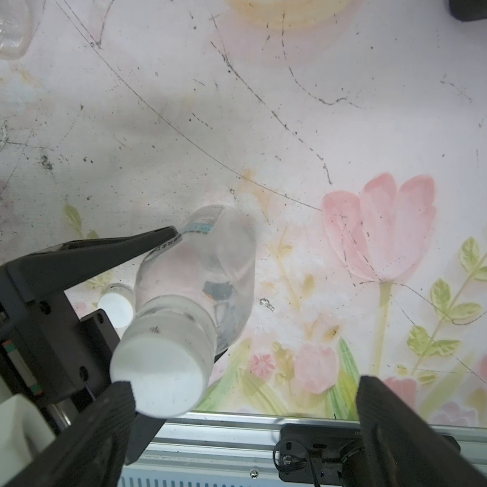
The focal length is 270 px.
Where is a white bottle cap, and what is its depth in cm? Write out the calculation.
Position in the image: (163, 356)
Endpoints: (122, 338), (209, 374)
Size in the image = √((209 - 122)² + (374 - 338)²) = 94 px
True size ≈ 3.8 cm
Depth = focal length · true size / size in the image = 270 · 3.8 / 94 = 10.9 cm
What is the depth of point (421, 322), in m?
0.282
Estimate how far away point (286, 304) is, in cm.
28.6
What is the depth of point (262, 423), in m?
0.321
